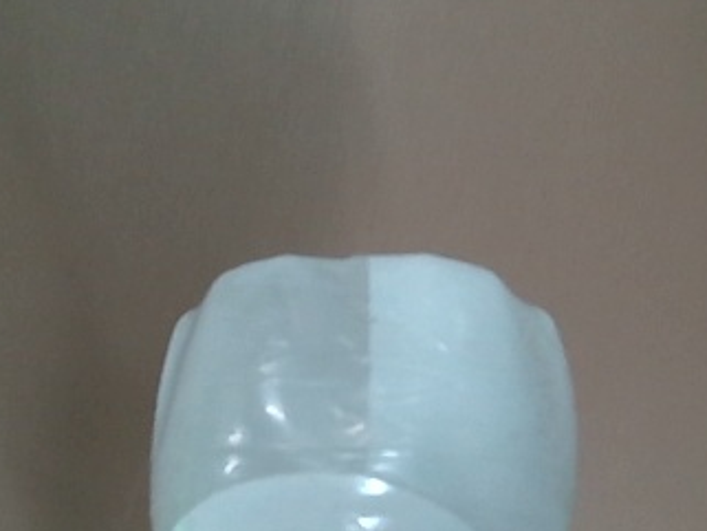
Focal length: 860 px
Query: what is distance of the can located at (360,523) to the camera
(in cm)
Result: 10.9 centimeters or so.
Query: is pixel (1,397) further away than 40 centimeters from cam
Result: no
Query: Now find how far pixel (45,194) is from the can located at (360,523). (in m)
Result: That's roughly 0.200 meters.
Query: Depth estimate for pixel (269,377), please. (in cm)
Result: It's about 12.0 centimeters away.
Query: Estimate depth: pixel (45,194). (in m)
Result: About 0.277 meters from the camera.
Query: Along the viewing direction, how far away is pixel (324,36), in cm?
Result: Looks like 27.7 centimeters.
